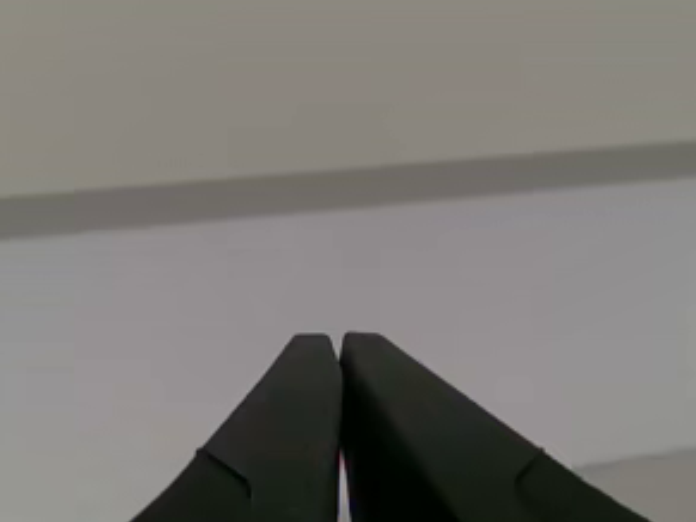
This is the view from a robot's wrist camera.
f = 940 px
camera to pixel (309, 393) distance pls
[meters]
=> 0.085 m
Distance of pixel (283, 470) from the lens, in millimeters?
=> 69 mm
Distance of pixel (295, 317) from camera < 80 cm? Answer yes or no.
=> yes
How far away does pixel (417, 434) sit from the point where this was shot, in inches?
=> 3.1 in
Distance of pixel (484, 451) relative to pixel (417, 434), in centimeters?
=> 0.6 cm
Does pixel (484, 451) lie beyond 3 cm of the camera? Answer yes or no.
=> yes
